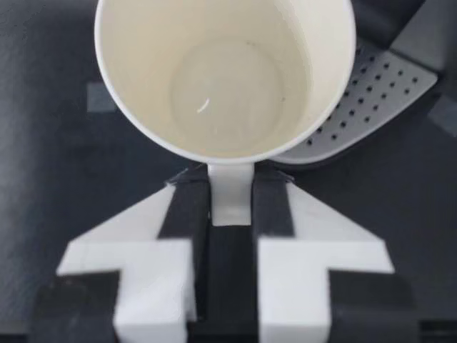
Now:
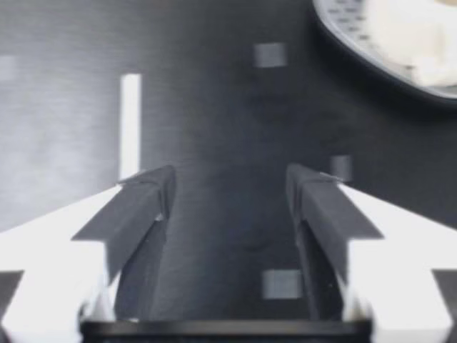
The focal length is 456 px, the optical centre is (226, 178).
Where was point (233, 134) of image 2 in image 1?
[51, 192]
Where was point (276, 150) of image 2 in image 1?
[100, 211]
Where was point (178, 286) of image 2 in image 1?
out of view
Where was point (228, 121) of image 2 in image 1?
[46, 176]
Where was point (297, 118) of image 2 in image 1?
[125, 173]
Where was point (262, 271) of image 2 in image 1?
out of view
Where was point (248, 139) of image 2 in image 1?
[68, 198]
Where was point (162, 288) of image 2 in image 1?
out of view
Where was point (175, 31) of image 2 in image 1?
out of view
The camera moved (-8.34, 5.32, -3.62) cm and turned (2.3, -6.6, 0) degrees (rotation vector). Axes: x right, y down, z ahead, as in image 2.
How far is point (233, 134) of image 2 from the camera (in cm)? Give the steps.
Same point in image 1: (51, 192)
Lens distortion: small
With the camera's turn undone = (51, 192) rotated by (-2.3, 6.6, 0) degrees = (109, 210)
Parallax in x = 109 − 233 = -124 px
Pixels from centre = 109 − 226 = -117 px
Depth = (focal length × move right − pixels from centre × move ahead) / parallax = (456 × (-8.34) − (-117) × (-3.62)) / (-124) = (-3803.04 − 423.54) / (-124) = -4226.58 / (-124) = 34.1 cm
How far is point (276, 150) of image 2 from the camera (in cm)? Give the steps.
Same point in image 1: (100, 211)
Lens distortion: small
With the camera's turn undone = (100, 211) rotated by (-2.3, 6.6, 0) degrees = (155, 228)
Parallax in x = 155 − 276 = -121 px
Pixels from centre = 155 − 226 = -71 px
Depth = (focal length × move right − pixels from centre × move ahead) / parallax = (456 × (-8.34) − (-71) × (-3.62)) / (-121) = (-3803.04 − 257.02) / (-121) = -4060.06 / (-121) = 33.6 cm
